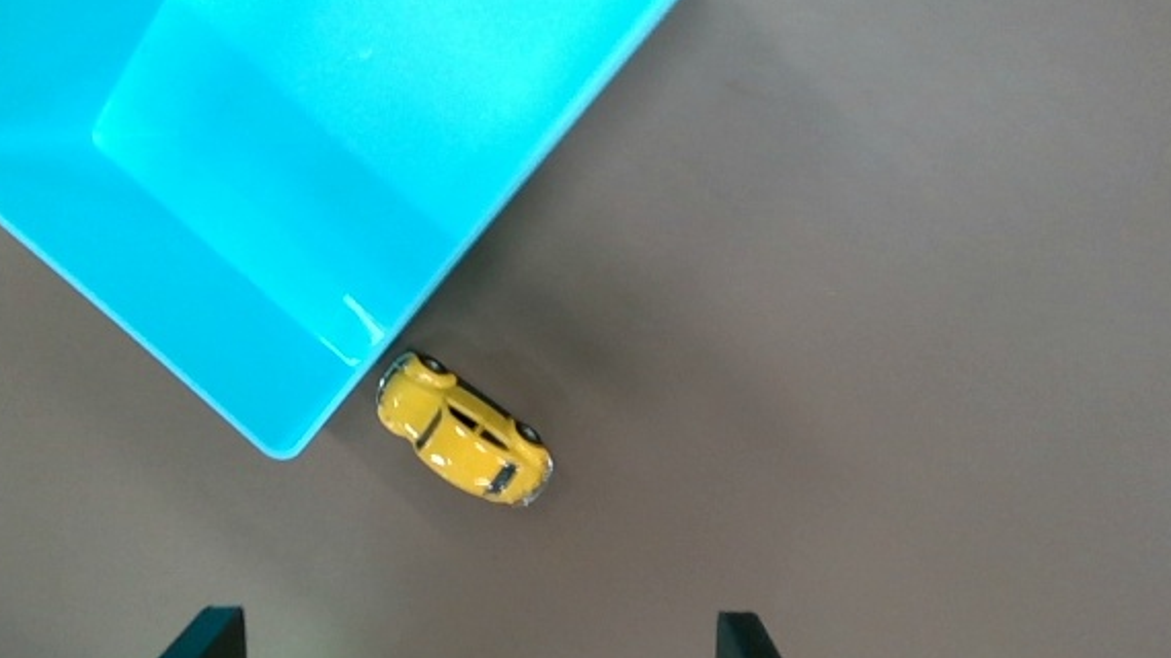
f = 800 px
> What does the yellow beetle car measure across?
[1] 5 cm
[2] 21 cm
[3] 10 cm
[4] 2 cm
[1] 5 cm
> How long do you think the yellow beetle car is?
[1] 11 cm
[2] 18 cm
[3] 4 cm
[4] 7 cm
[1] 11 cm
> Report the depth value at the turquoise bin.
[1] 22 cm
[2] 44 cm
[2] 44 cm
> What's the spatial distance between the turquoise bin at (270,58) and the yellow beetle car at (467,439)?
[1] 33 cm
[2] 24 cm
[2] 24 cm
